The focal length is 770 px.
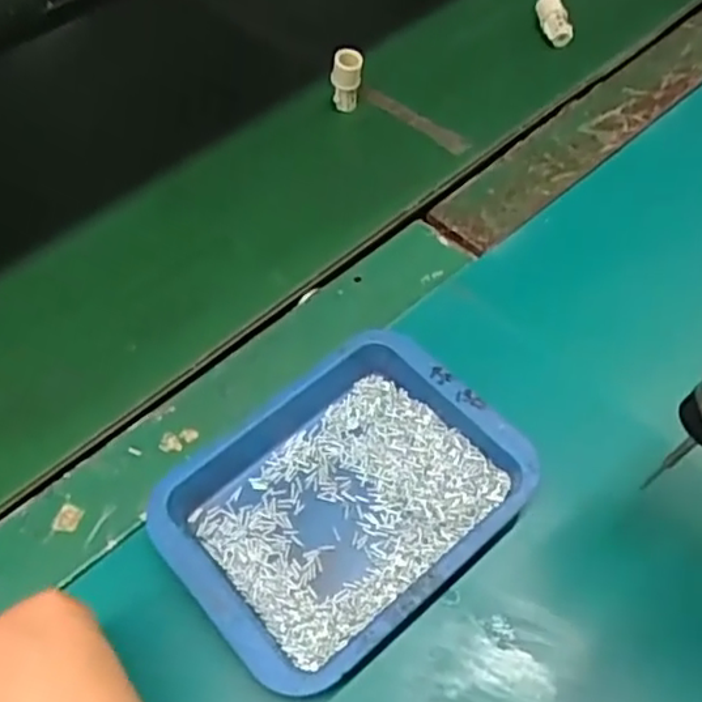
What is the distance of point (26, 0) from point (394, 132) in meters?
0.34

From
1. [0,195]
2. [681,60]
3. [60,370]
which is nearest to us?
[60,370]

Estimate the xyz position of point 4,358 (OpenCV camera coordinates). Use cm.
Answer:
(-18.8, 0.4, 41.9)

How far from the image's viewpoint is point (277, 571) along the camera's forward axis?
1.158 ft

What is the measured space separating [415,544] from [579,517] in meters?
0.09

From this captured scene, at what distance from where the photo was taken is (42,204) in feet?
2.43

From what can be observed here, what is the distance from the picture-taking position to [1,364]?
418mm

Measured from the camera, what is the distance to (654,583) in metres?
0.36

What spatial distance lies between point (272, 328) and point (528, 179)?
0.636 feet

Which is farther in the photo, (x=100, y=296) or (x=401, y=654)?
(x=100, y=296)

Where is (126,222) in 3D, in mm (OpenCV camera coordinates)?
(-134, -77, 462)

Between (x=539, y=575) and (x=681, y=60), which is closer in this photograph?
(x=539, y=575)

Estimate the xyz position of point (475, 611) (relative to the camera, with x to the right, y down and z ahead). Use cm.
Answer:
(5.5, 11.6, 34.6)

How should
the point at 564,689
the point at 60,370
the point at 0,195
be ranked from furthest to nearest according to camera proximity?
the point at 0,195 → the point at 60,370 → the point at 564,689

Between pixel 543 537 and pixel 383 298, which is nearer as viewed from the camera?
pixel 543 537

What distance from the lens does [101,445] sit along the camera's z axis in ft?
1.31

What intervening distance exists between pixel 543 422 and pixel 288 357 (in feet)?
0.46

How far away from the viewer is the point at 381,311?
1.452ft

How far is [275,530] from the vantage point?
36.5 centimetres

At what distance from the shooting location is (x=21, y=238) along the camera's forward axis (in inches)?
29.59

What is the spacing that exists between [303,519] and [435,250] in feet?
0.60

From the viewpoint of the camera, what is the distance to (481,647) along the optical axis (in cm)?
33.6

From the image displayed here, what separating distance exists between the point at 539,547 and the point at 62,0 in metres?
0.59
